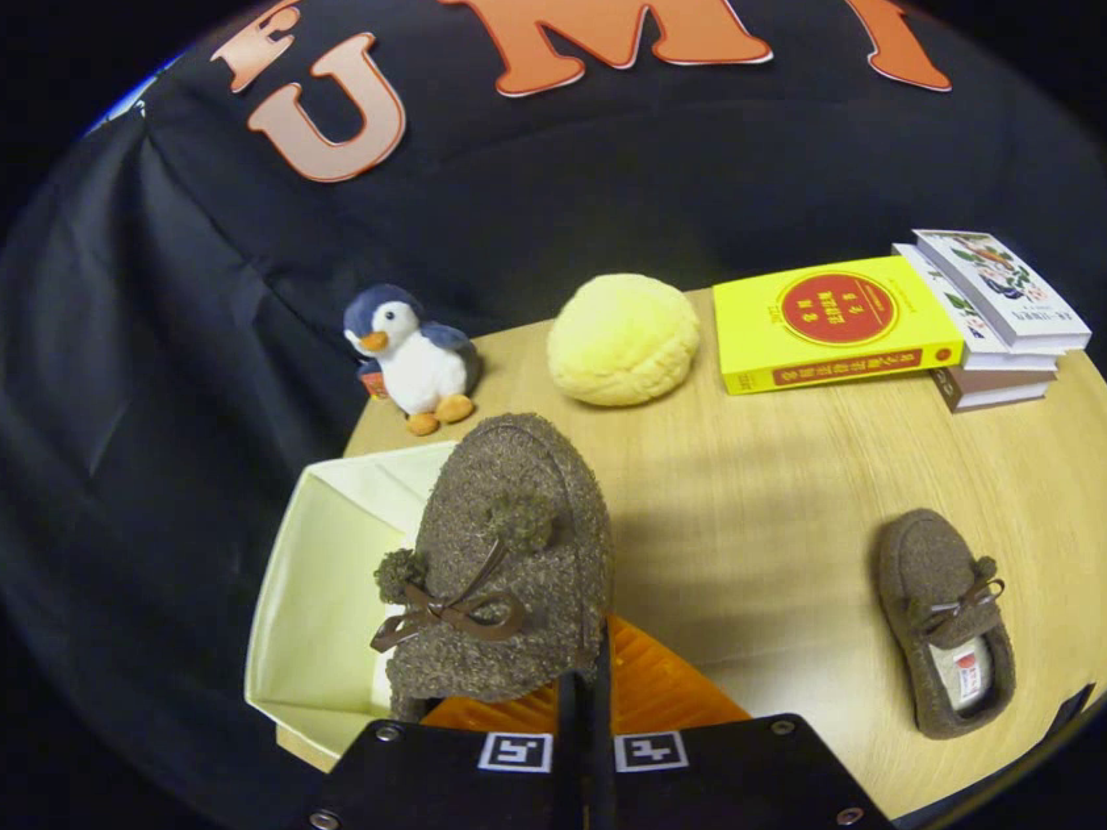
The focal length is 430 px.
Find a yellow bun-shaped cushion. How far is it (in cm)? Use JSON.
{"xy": [623, 338], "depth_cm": 40.5}
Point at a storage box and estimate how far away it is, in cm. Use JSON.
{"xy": [314, 680], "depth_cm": 28.1}
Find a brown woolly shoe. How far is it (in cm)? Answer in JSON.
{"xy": [939, 588], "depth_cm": 20.4}
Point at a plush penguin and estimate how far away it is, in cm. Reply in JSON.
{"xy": [425, 355], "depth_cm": 50.8}
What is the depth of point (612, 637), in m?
0.119
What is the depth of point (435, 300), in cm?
74.8
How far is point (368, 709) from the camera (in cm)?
32.6
